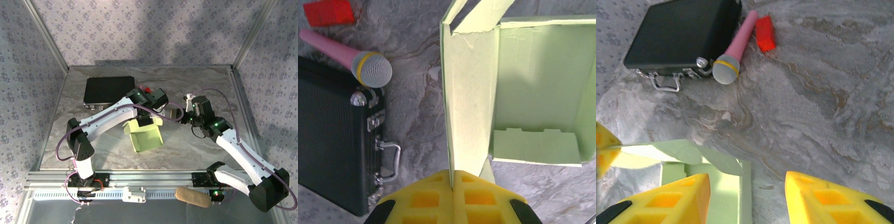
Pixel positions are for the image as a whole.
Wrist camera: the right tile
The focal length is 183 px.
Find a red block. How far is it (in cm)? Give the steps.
Position in the image: (764, 32)
Edges: (763, 17), (767, 51)
Span in the image = √((767 - 763)² + (51 - 17)²) = 34 px
Actual span ≈ 6.7 cm
Distance = focal length × actual span / span in the image = 183 × 6.7 / 34 = 36.1 cm
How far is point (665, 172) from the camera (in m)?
0.311
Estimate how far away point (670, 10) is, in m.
0.464
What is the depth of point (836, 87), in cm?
28.1
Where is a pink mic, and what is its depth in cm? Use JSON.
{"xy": [735, 46], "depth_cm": 36.2}
